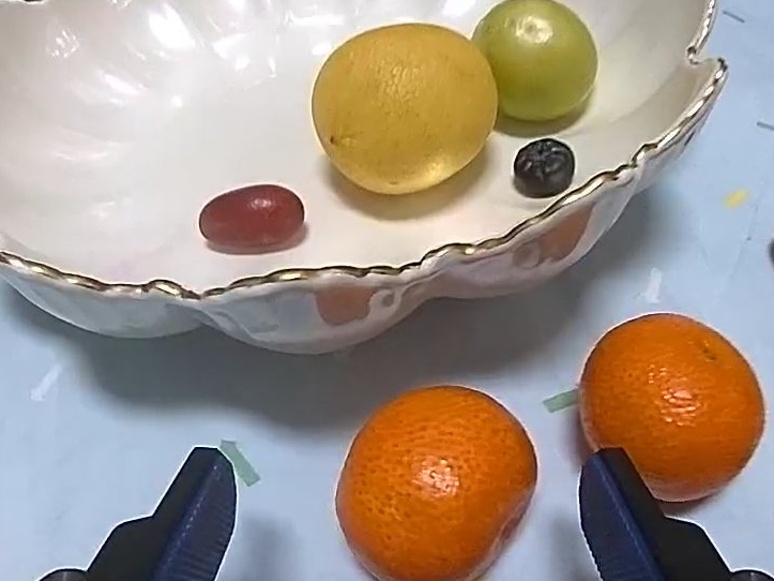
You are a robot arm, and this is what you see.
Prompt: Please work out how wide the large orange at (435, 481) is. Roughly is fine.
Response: ~36 millimetres

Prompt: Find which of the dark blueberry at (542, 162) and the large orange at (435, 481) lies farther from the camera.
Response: the dark blueberry

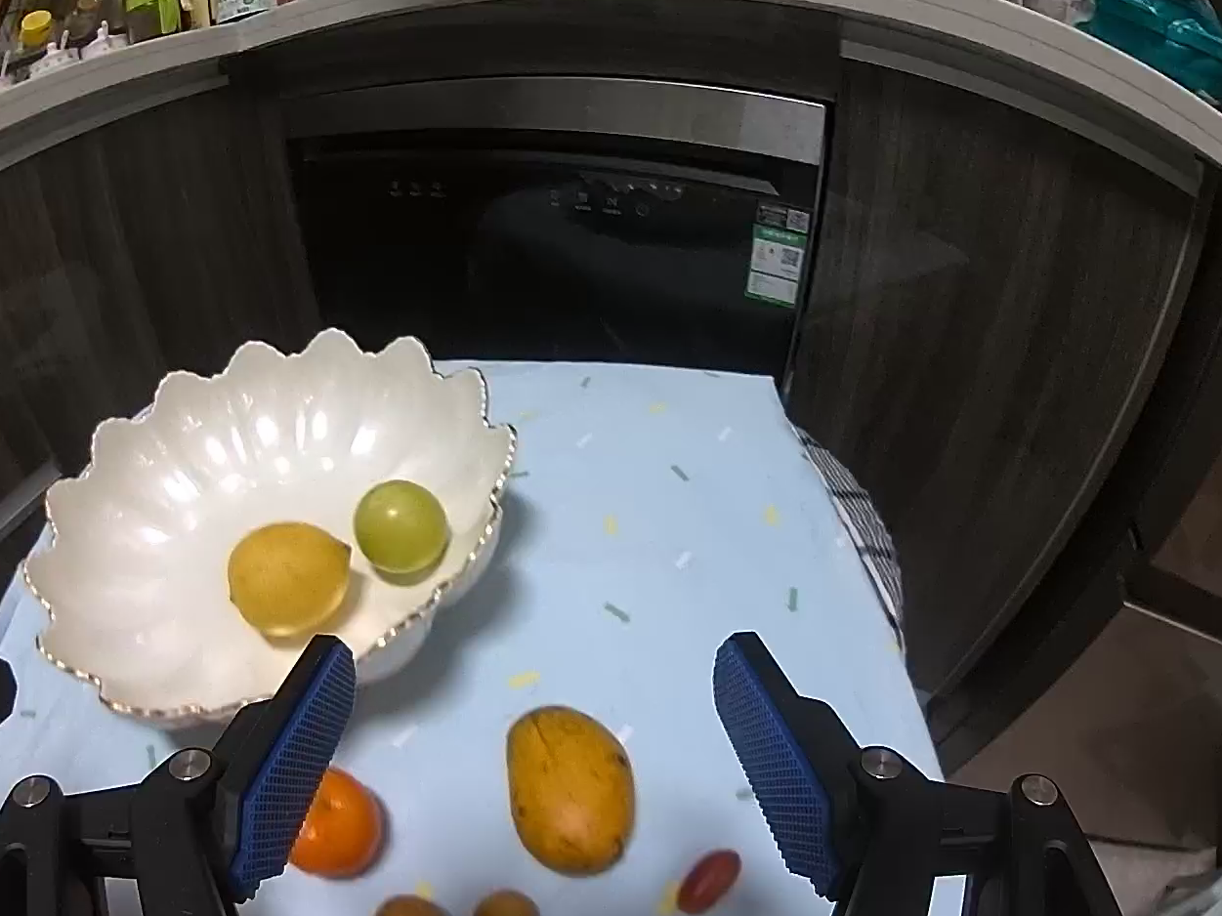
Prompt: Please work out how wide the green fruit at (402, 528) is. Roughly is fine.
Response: ~45 millimetres

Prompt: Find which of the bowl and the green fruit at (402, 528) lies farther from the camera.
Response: the bowl

